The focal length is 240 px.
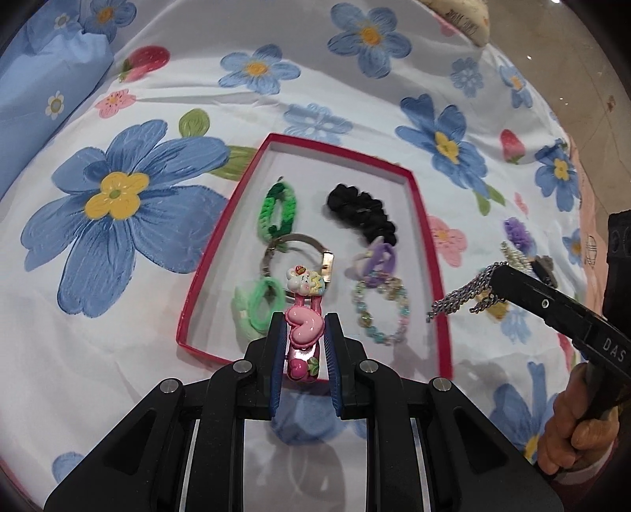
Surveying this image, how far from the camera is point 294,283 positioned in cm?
12.8

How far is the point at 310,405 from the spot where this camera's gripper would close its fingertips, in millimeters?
73

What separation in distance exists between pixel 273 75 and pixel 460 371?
49.7 cm

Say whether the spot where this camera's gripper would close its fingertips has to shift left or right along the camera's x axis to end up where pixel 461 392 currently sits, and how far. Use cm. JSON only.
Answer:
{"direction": "right", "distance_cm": 5.1}

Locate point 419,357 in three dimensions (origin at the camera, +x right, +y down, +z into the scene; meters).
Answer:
(0.103, 0.088, 0.188)

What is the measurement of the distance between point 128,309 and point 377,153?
38.2 cm

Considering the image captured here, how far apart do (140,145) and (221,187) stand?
148mm

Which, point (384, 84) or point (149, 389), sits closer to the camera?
point (149, 389)

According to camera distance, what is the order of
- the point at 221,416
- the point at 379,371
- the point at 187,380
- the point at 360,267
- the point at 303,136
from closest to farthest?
the point at 221,416, the point at 379,371, the point at 187,380, the point at 360,267, the point at 303,136

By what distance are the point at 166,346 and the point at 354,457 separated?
154 millimetres

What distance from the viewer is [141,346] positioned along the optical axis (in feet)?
0.463

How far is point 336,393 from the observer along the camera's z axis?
2.88 inches

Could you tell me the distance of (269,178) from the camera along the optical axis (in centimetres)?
27.3

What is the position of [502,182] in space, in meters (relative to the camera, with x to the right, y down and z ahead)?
(0.525, -0.202, 0.464)

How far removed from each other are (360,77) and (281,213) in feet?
1.162

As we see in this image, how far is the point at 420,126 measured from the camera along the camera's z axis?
422 mm

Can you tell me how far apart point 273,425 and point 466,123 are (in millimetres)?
685

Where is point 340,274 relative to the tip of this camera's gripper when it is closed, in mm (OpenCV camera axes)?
(34, -20, 94)

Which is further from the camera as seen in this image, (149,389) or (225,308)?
(225,308)

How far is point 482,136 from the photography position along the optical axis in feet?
1.472

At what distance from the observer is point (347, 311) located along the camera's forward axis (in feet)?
0.670

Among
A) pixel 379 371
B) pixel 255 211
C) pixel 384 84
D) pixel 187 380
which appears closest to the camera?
pixel 379 371

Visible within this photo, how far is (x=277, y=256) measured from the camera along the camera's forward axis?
0.220 meters

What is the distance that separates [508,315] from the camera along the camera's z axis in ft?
0.795

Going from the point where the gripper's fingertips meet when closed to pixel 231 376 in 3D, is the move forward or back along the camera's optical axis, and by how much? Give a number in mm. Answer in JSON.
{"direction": "back", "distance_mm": 57}

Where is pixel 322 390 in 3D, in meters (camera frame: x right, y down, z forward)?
(0.013, 0.096, 0.160)

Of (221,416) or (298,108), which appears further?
(298,108)
